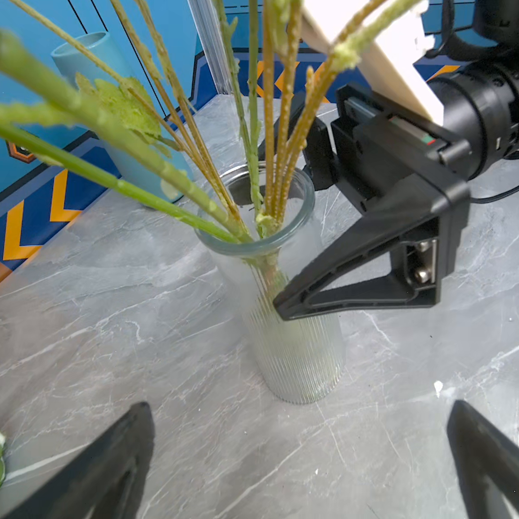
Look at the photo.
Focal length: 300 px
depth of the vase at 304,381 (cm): 25.7
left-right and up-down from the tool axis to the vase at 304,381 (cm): 0.5 to the right / 12.4 down
